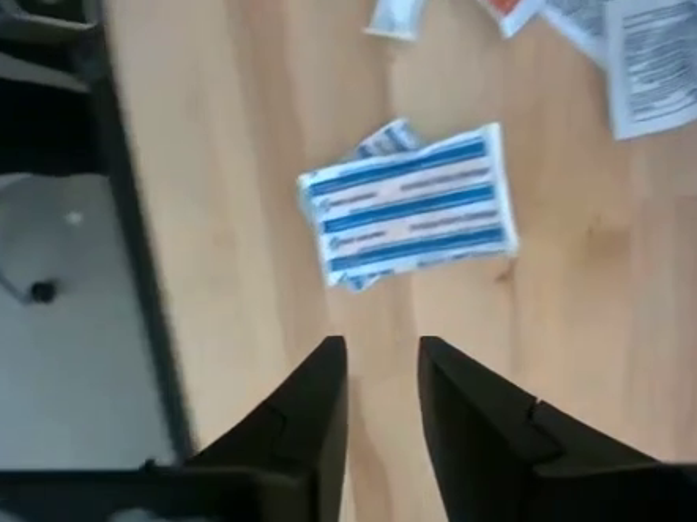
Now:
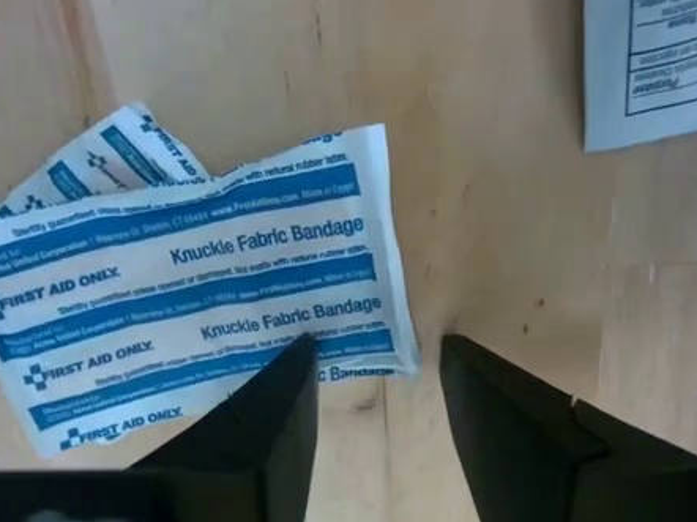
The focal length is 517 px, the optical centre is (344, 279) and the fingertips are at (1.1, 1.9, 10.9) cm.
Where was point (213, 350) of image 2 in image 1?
[414, 237]
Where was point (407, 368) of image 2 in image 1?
[511, 251]
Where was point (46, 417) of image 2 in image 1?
[336, 265]
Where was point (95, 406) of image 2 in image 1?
[357, 262]
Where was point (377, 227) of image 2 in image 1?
[495, 172]
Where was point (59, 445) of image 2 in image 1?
[337, 280]
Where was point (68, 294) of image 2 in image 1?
[355, 203]
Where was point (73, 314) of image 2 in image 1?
[355, 213]
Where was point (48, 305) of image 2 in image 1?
[346, 208]
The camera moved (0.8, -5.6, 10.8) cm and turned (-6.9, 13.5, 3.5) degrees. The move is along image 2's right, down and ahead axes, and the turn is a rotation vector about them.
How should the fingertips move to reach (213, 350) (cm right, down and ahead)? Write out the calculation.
In image 1: (414, 237)
Lens distortion: small
With the camera's turn undone = (414, 237) rotated by (6.9, -13.5, -3.5) degrees = (287, 173)
Parallax in y = 173 - 350 = -177 px
Pixels from centre = 173 - 279 = -106 px
Depth = (focal length × move down - pixels from centre × move ahead) / parallax = (517 × (-5.6) - (-106) × 10.8) / (-177) = (-2895.2 - (-1144.8)) / (-177) = -1750.4 / (-177) = 9.9 cm
Right of the camera = (x - centre x) × depth / focal length = (213 - 344) × 9.9 / 517 = -2.5 cm
Down from the camera = (y - centre y) × depth / focal length = (350 - 279) × 9.9 / 517 = 1.4 cm
From the fingertips = (right, down, depth) - fingertips = (-2.5, 1.4, 9.9) - (1.1, 1.9, 10.9) = (-3.6, -0.5, -1.0) cm
Between the fingers? maybe
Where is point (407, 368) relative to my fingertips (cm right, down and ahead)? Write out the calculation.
In image 1: (511, 251)
Lens distortion: small
With the camera's turn undone = (511, 251) rotated by (6.9, -13.5, -3.5) degrees = (381, 184)
Parallax in y = 184 - 368 = -184 px
Pixels from centre = 184 - 279 = -95 px
Depth = (focal length × move down - pixels from centre × move ahead) / parallax = (517 × (-5.6) - (-95) × 10.8) / (-184) = (-2895.2 - (-1026)) / (-184) = -1869.2 / (-184) = 10.2 cm
Right of the camera = (x - centre x) × depth / focal length = (407 - 344) × 10.2 / 517 = 1.2 cm
Down from the camera = (y - centre y) × depth / focal length = (368 - 279) × 10.2 / 517 = 1.8 cm
From the fingertips = (right, down, depth) - fingertips = (1.2, 1.8, 10.2) - (1.1, 1.9, 10.9) = (0.1, -0.1, -0.7) cm
Between the fingers? yes
